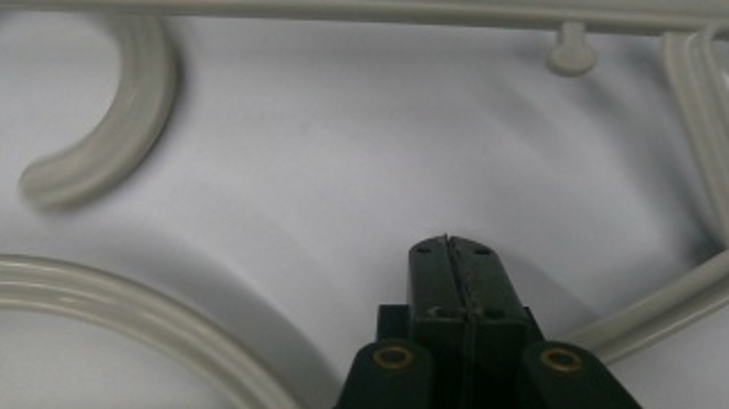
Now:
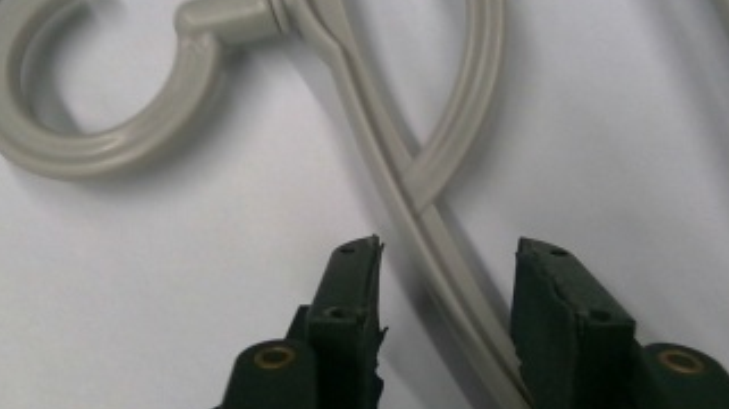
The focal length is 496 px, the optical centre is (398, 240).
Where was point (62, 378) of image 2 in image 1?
out of view
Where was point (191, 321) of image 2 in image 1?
out of view
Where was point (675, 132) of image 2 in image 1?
hidden
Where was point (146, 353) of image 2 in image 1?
out of view
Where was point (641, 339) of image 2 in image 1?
on the gripper
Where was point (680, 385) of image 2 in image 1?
on the gripper
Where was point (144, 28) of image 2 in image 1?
out of view
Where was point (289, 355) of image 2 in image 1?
on the gripper
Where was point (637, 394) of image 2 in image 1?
on the gripper
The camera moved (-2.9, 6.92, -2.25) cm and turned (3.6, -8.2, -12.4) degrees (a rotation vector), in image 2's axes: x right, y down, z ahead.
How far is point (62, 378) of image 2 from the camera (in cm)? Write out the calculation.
Match in image 1: out of view, so can't triangulate
Depth ≈ 12.1 cm
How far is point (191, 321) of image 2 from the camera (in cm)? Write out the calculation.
Match in image 1: out of view, so can't triangulate
Depth ≈ 12.3 cm
